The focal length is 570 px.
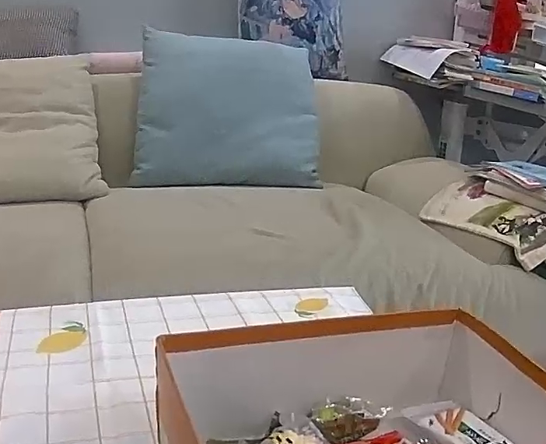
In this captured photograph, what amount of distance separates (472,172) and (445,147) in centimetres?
40.2

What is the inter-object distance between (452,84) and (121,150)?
938 millimetres

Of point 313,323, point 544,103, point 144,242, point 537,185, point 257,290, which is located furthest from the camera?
point 544,103

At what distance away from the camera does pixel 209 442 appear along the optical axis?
1.588 feet

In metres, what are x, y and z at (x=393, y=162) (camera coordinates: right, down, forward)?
(0.344, -0.178, 1.664)

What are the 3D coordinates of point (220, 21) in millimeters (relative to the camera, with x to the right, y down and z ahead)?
(-148, -591, 1640)

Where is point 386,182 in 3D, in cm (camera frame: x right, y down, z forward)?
(30.1, -11.0, 154.8)

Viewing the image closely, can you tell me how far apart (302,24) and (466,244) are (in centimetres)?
81.7

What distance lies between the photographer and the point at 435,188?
1.402m

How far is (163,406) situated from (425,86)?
5.253ft

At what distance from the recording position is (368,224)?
1.098m

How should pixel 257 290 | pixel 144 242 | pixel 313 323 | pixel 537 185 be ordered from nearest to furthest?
1. pixel 313 323
2. pixel 257 290
3. pixel 144 242
4. pixel 537 185

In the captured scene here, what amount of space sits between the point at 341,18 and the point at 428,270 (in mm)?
973

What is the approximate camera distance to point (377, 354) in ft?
1.723

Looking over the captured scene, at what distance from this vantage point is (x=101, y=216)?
1115 millimetres

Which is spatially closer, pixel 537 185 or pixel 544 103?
pixel 537 185

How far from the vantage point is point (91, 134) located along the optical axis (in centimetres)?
130.7

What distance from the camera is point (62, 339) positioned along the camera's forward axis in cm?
66.1

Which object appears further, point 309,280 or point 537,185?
point 537,185

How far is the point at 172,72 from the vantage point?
4.555 ft

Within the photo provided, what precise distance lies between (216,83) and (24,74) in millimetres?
463

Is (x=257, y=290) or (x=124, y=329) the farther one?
(x=257, y=290)

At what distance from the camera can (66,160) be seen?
47.98 inches
